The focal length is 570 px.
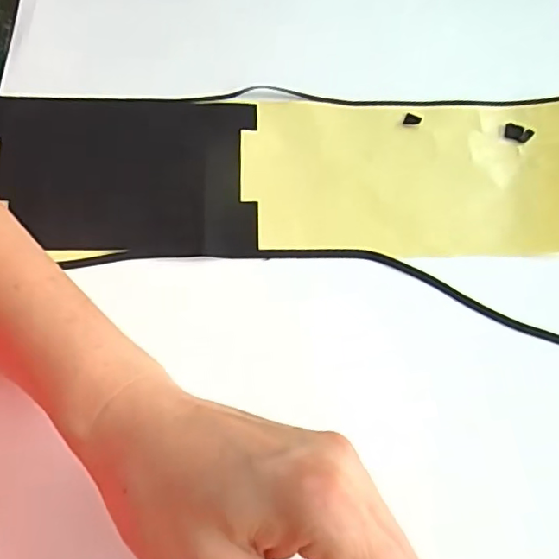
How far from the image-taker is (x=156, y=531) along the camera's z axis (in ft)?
0.602

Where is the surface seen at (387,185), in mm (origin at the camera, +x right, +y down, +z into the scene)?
(64, -56, 336)

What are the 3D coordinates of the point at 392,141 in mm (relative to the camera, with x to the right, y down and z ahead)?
(70, -85, 351)

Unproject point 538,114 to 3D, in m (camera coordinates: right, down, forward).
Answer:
(0.166, -0.105, 0.364)

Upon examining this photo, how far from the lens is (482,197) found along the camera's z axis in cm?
34.0

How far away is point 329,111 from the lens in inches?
14.13

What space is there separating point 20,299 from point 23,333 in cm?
1.5

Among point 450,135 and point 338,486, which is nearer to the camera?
point 338,486

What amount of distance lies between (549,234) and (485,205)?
0.039m

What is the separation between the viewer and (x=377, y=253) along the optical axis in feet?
1.040

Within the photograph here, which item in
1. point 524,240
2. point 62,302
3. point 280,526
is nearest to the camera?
point 280,526

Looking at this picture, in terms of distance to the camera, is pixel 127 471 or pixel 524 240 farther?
pixel 524 240

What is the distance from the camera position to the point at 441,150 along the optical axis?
13.75 inches

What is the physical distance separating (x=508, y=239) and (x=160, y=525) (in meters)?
0.247

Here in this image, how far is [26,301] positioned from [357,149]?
207mm

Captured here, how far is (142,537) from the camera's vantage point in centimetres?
18.6

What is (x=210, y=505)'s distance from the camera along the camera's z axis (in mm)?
178

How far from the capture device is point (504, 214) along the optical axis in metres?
0.336

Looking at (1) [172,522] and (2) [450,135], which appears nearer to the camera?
(1) [172,522]

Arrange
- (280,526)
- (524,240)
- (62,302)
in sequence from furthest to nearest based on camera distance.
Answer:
(524,240) > (62,302) > (280,526)

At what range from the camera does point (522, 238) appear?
1.082 ft

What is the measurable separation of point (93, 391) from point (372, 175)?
0.207 metres

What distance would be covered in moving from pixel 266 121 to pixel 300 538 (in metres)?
0.254
